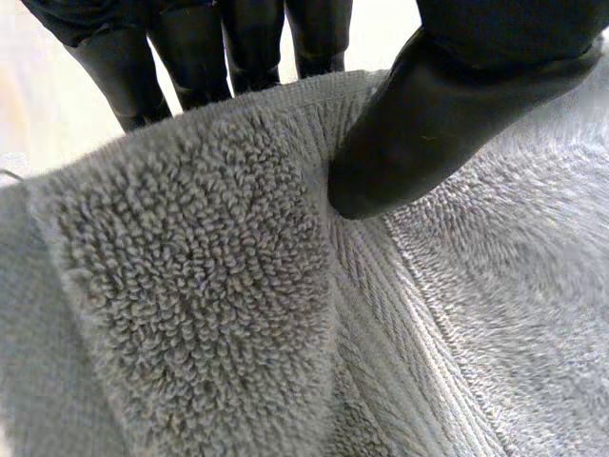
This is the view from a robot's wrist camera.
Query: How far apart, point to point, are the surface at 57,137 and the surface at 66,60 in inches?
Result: Around 3.9 in, point to point.
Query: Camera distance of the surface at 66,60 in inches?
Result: The camera is 18.0 in from the surface at 66,60.
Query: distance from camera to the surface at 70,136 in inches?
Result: Estimated at 17.8 in.
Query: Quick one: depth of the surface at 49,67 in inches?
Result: Its depth is about 17.8 in.
